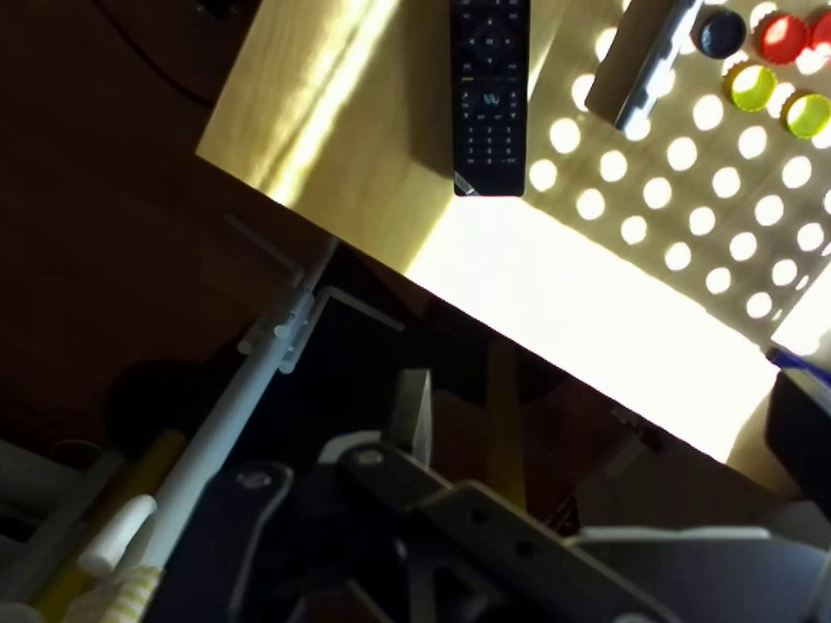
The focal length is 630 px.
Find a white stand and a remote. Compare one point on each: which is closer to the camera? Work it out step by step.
White stand: at (250, 380), depth ≈ 75.3 cm
Remote: at (489, 94), depth ≈ 45.5 cm
Compare the depths: 45.5 < 75.3
Closer: remote
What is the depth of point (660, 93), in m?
0.474
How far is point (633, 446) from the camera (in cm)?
143.6
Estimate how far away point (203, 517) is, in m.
0.098
